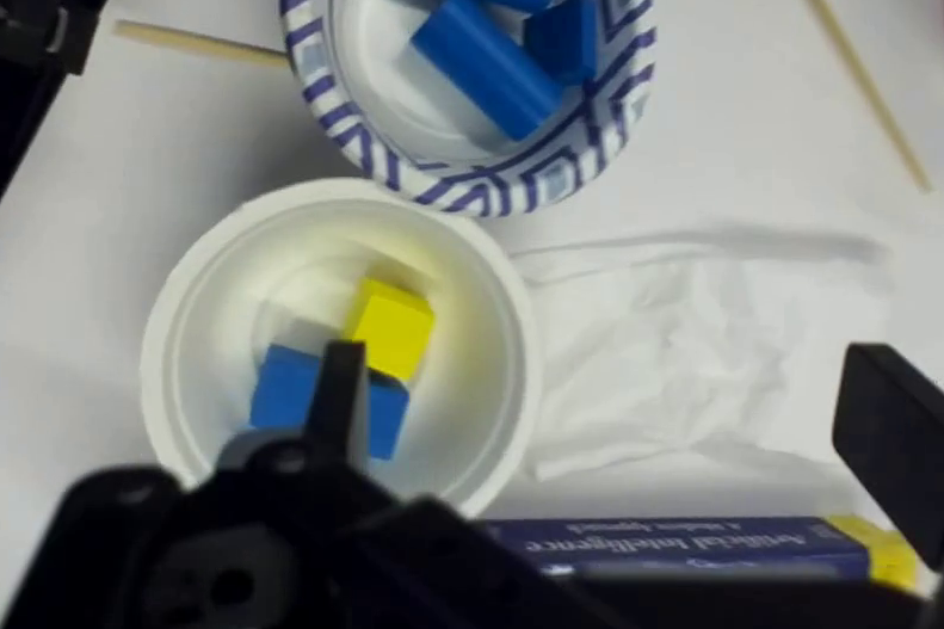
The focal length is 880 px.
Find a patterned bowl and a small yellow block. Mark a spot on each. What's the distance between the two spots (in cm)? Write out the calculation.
Patterned bowl: at (409, 130), depth ≈ 38.2 cm
Small yellow block: at (388, 324), depth ≈ 38.2 cm
Difference across the image ≈ 8.5 cm
Depth difference = 38.2 - 38.2 = 0.0 cm
Distance = √(difference across the image² + depth difference²) = √(8.5² + 0.0²) = 8.5 cm
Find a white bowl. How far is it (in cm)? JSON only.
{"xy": [261, 285], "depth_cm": 37.8}
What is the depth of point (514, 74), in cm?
35.8
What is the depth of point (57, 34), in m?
0.243
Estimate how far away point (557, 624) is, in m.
0.078
